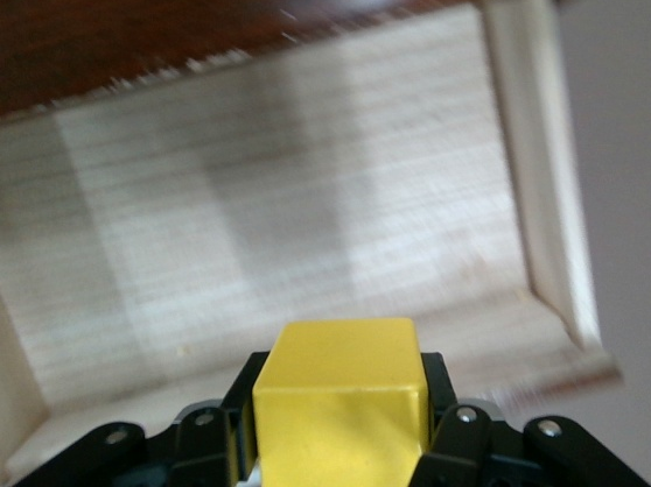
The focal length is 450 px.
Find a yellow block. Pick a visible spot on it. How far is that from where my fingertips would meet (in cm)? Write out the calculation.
Where the fingertips would meet: at (346, 373), depth ≈ 16.4 cm
Yellow block: at (341, 388), depth ≈ 12.5 cm
Ahead = object depth - fingertip depth = 12.5 - 16.4 = -3.9 cm
Right of the fingertips ≈ 0.1 cm
Down from the fingertips ≈ -1.0 cm
Straight-line distance = sqrt(ahead^2 + right^2 + down^2) = sqrt((-3.9)^2 + 0.1^2 + (-1.0)^2) = 4.0 cm
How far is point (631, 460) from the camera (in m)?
0.41
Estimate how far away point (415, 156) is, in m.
0.26
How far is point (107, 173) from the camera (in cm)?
24.6
